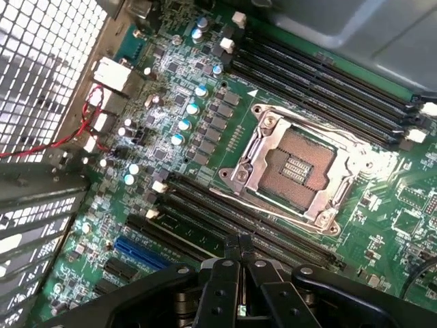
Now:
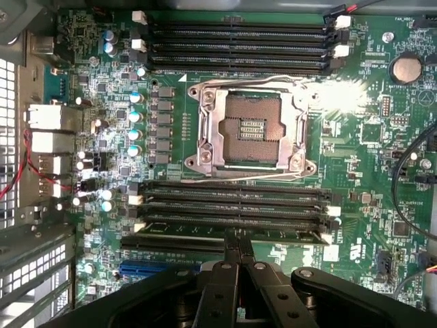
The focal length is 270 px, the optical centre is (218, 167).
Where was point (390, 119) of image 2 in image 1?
[430, 218]
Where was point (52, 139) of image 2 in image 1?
[109, 97]
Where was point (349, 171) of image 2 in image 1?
[369, 249]
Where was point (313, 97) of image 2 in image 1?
[367, 165]
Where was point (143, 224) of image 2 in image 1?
[156, 212]
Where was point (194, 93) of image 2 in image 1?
[257, 111]
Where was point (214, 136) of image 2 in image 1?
[259, 160]
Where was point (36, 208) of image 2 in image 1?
[65, 154]
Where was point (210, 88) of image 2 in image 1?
[274, 114]
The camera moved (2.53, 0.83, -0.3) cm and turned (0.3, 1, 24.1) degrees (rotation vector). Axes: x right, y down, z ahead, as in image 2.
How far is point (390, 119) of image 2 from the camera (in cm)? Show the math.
Match in image 1: (430, 218)
Lens distortion: small
Without the rotation = (430, 218) rotated by (-0.3, -1, -24.1) degrees = (425, 130)
Shift in x = 425 - 390 = 35 px
Pixels from centre = 425 - 218 = 207 px
Depth = (focal length · move right - pixels from centre · move ahead) / shift = (270 · 2.53 - 207 · (-0.3)) / 35 = (683.1 - (-62.1)) / 35 = 745.2 / 35 = 21.3 cm
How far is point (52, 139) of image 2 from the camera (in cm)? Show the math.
Match in image 1: (109, 97)
Lens distortion: small
Without the rotation = (109, 97) rotated by (-0.3, -1, -24.1) degrees = (85, 150)
Shift in x = 85 - 52 = 33 px
Pixels from centre = 85 - 218 = -133 px
Depth = (focal length · move right - pixels from centre · move ahead) / shift = (270 · 2.53 - (-133) · (-0.3)) / 33 = (683.1 - 39.9) / 33 = 643.2 / 33 = 19.5 cm
